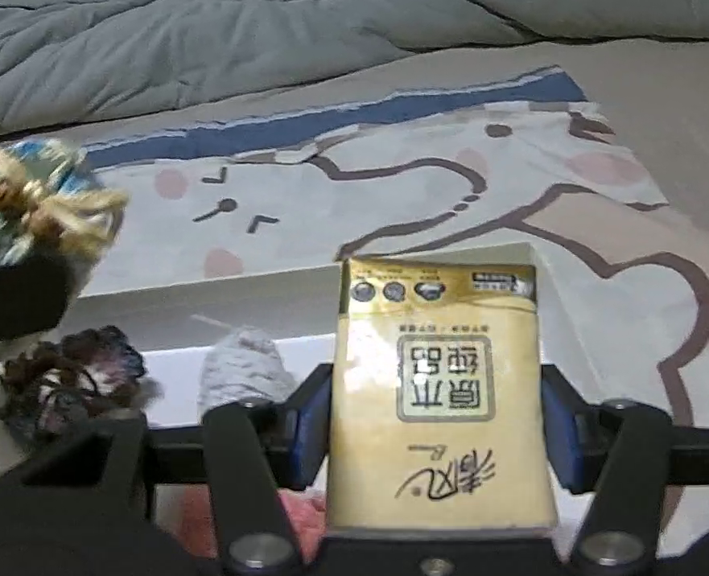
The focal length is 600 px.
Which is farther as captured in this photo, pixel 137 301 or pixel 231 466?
pixel 137 301

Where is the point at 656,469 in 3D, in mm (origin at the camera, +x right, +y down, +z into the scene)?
(39, 25, 70)

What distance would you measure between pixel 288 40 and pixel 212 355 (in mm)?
490

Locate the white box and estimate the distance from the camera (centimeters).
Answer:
(269, 316), 35.5 centimeters

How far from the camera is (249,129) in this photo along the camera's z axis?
59.2 cm

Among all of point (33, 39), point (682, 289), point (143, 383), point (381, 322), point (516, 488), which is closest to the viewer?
point (516, 488)

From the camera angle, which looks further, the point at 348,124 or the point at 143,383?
the point at 348,124

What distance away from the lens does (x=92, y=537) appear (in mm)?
59

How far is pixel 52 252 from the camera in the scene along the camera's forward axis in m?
0.129

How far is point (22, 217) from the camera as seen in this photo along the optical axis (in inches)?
5.16

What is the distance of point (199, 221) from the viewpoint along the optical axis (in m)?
0.475

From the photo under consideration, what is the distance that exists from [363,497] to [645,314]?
266 mm

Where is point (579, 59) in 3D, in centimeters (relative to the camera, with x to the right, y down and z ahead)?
(26.3, -26.9, 63.4)

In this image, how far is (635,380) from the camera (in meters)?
0.296

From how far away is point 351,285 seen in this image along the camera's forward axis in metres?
0.138

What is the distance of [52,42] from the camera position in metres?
0.678

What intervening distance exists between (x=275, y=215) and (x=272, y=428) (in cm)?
37.7

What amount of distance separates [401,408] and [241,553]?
6.7 centimetres
